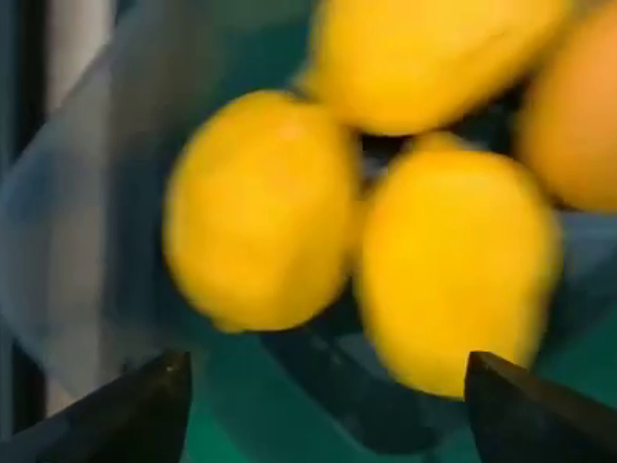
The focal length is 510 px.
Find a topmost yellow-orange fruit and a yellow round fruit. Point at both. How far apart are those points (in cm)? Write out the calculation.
Topmost yellow-orange fruit: pixel (413, 57), depth ≈ 11.9 cm
Yellow round fruit: pixel (264, 187), depth ≈ 13.0 cm
Difference in the image plane ≈ 4.5 cm
Depth difference = 13.0 − 11.9 = 1.1 cm
Straight-line distance = √(difference in the image plane² + depth difference²) = √(4.5² + 1.1²) = 4.6 cm
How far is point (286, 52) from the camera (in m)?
0.165
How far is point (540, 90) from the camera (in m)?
0.111
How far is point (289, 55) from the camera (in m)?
0.166
